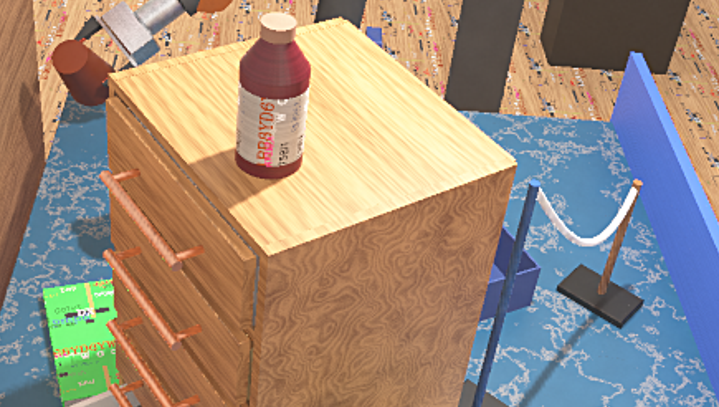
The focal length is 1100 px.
whether point [480, 401] is farther from the viewer than point [523, 182]
A) Yes B) No
-> B
Out of point [658, 371] and point [12, 237], which is closer in?
A) point [12, 237] B) point [658, 371]
-> B
Checking: how far is the cup at [81, 71] from my camera right now?
A) 0.25 meters B) 1.73 meters C) 0.90 meters D) 0.47 meters
-> B
